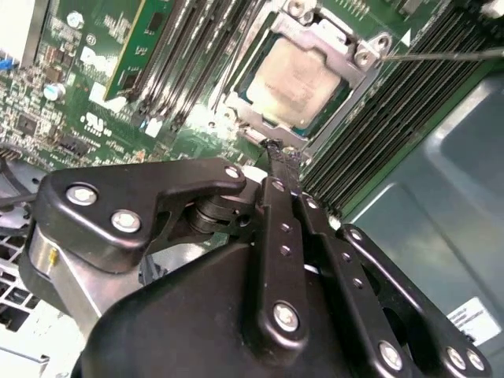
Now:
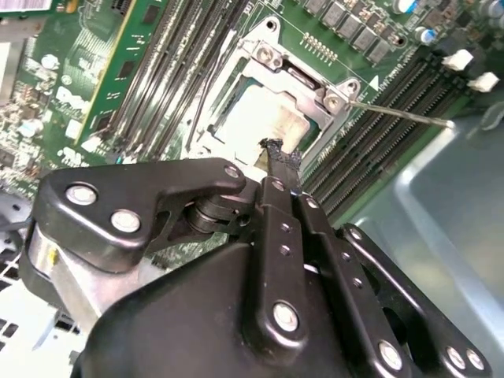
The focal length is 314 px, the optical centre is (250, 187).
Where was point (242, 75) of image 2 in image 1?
[270, 30]
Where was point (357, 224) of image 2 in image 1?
[384, 190]
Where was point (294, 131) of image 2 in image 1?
[323, 90]
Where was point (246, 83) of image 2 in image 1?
[274, 38]
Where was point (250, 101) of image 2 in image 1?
[279, 58]
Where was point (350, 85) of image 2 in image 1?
[380, 41]
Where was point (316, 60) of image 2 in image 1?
[347, 14]
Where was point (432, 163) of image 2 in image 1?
[464, 123]
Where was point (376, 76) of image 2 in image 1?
[409, 31]
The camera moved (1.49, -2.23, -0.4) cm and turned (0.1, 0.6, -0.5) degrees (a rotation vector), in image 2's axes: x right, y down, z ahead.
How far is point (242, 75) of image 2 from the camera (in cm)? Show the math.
Match in image 1: (270, 30)
Lens distortion: small
Without the rotation = (270, 30) rotated by (-0.1, -0.6, 0.5) degrees = (268, 31)
Disparity in y = 31 - 75 = -44 px
Pixels from centre = 31 - 187 = -156 px
Depth = (focal length * move down - pixels from centre * move ahead) / disparity = (314 * (-2.23) - (-156) * (-0.4)) / (-44) = (-700.22 - 62.4) / (-44) = -762.62 / (-44) = 17.3 cm
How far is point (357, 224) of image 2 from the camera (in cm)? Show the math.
Match in image 1: (384, 190)
Lens distortion: small
Without the rotation = (384, 190) rotated by (-0.1, -0.6, 0.5) degrees = (380, 192)
Disparity in y = 192 - 224 = -32 px
Pixels from centre = 192 - 187 = 5 px
Depth = (focal length * move down - pixels from centre * move ahead) / disparity = (314 * (-2.23) - 5 * (-0.4)) / (-32) = (-700.22 - (-2)) / (-32) = -698.22 / (-32) = 21.8 cm
